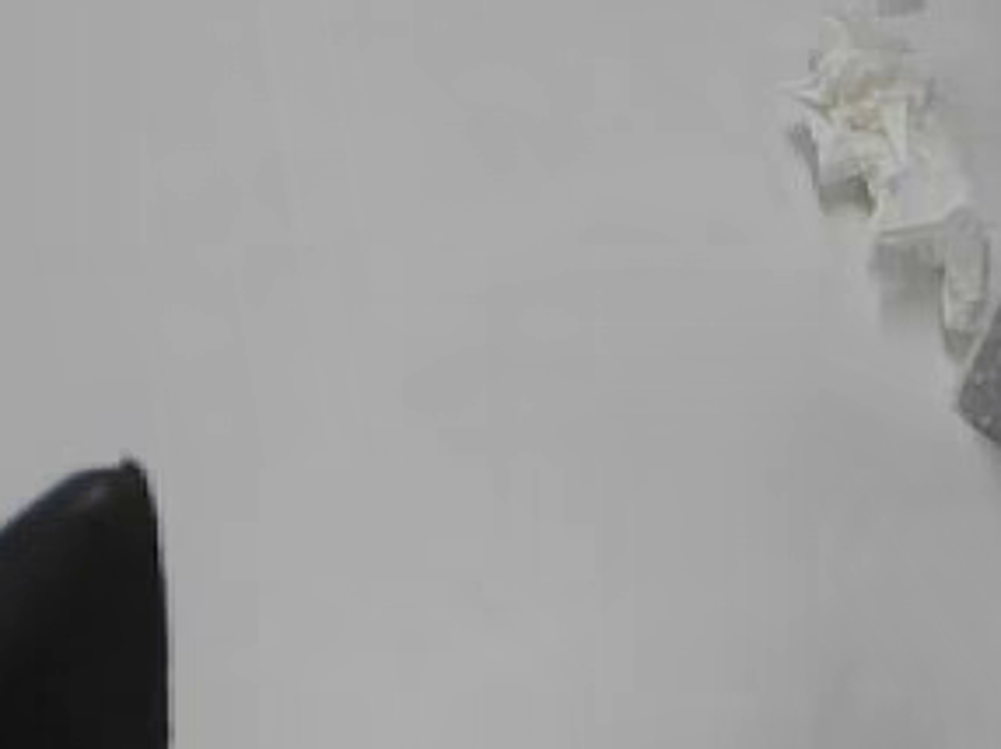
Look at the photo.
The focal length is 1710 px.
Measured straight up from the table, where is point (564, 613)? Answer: 0.0 centimeters
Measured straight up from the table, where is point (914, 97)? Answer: 2.1 centimeters
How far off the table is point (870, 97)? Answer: 2.3 centimeters
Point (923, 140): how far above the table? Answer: 2.3 centimeters
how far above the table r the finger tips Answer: 22.7 centimeters
